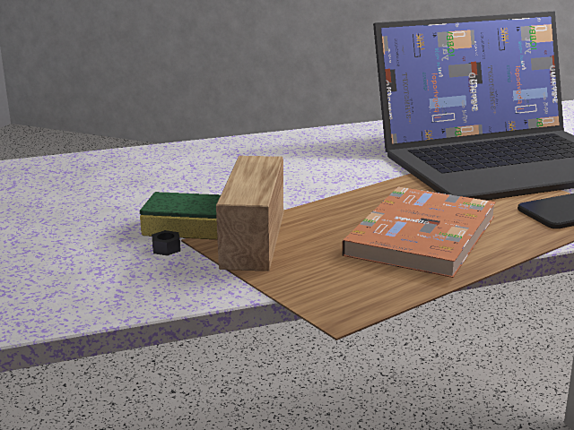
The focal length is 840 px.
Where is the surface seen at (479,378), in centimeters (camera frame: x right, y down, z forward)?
(49.0, 41.7, 213.1)

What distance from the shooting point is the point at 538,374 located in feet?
7.033

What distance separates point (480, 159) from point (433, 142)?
92 mm

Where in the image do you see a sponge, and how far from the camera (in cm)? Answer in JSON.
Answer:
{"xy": [180, 215], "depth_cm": 100.5}

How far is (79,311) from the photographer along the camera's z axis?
856 millimetres

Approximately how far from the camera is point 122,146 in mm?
3938

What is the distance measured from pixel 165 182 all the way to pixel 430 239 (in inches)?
16.82

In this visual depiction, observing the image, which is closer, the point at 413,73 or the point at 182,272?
the point at 182,272

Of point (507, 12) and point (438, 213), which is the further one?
point (507, 12)

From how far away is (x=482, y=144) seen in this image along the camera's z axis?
4.303 ft

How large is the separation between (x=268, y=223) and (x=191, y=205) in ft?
0.500

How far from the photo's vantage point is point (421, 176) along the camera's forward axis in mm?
1193

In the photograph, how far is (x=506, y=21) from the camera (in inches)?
52.79

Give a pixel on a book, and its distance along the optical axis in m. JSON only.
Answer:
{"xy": [421, 231], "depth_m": 0.981}

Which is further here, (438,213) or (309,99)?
(309,99)

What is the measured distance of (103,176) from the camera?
1.235 metres

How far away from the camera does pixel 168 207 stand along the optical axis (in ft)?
3.348

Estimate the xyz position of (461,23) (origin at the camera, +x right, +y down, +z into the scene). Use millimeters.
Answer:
(275, -302, 1318)

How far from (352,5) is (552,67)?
207.6 cm
